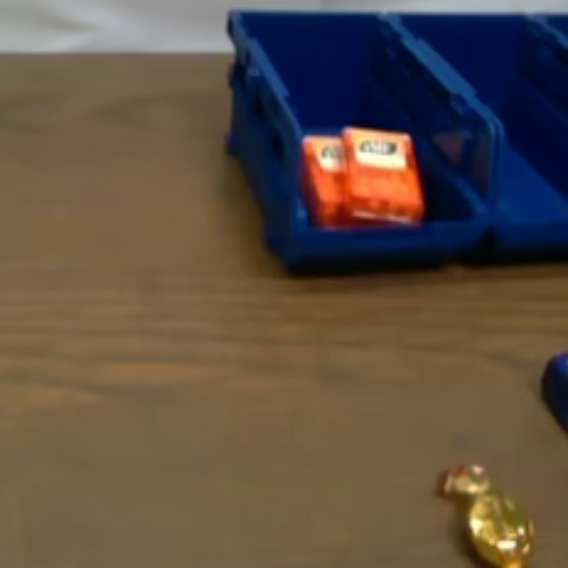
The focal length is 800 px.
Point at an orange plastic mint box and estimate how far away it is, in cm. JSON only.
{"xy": [377, 151], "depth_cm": 40.4}
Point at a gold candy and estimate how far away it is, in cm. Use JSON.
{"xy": [497, 524], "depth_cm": 26.6}
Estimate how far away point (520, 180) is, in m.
0.480
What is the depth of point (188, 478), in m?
0.291
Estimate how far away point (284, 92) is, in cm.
38.9
